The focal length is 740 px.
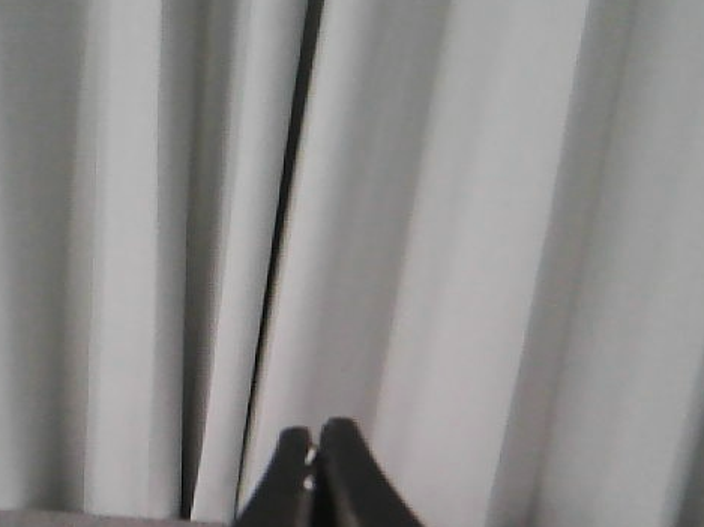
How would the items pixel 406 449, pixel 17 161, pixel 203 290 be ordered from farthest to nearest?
pixel 406 449
pixel 203 290
pixel 17 161

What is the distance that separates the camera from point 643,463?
708 mm

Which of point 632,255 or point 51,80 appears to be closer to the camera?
point 51,80

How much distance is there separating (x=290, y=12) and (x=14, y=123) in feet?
0.794

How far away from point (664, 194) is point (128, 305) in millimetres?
471

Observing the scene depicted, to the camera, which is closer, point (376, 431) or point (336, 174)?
point (336, 174)

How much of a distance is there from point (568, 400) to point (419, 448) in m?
0.149

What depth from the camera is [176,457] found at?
27.01 inches

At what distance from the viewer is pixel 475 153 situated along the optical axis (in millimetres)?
631

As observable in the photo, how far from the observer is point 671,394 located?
684mm

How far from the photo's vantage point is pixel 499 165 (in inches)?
24.63

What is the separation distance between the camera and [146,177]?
600 millimetres

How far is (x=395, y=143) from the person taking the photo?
0.638m

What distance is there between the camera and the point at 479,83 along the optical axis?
617 millimetres

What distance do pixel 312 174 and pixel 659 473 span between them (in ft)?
1.398

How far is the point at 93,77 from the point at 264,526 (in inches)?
23.19

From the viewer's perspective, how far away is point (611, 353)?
2.282 feet

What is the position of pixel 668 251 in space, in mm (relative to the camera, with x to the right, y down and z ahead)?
(273, -10, 660)

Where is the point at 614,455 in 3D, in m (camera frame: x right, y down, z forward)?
(0.248, 0.182, 0.716)

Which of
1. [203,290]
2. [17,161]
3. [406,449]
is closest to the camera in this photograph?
[17,161]

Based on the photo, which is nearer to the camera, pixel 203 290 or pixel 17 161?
pixel 17 161

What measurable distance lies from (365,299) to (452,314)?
0.079 m

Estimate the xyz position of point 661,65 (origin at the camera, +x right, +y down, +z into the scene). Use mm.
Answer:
(253, -163, 631)
